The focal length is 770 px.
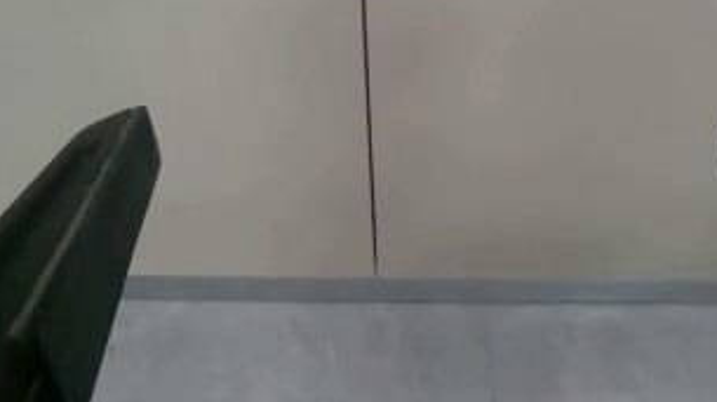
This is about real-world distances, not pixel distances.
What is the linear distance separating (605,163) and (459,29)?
0.189 meters

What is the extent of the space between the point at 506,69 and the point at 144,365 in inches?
19.65

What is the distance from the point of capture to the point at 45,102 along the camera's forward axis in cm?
61.0

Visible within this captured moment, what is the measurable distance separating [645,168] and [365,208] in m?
0.246

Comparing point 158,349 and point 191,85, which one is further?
point 158,349

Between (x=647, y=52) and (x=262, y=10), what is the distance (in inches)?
11.34

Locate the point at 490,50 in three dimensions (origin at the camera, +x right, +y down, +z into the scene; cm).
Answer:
(9.8, -11.3, 56.2)

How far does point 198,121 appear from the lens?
0.619 meters

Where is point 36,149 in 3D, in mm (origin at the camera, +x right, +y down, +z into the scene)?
(-271, -44, 647)

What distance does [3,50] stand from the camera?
0.576 m

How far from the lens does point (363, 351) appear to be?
2.690 feet

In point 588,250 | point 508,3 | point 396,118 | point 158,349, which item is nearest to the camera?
point 508,3

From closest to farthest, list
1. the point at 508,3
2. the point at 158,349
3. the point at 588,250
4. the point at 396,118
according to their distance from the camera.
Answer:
1. the point at 508,3
2. the point at 396,118
3. the point at 588,250
4. the point at 158,349

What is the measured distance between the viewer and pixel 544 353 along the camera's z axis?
2.653ft

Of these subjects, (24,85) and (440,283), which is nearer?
(24,85)

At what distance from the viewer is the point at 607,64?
567mm

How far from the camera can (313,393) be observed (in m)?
0.791

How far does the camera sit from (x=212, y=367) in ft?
2.676

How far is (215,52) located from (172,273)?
26.8 cm

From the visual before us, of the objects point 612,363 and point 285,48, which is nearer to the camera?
point 285,48

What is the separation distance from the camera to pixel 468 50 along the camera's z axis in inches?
22.14

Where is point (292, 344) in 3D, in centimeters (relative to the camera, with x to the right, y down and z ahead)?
(-7.1, 15.3, 83.0)

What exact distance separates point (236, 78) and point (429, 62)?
0.489 ft
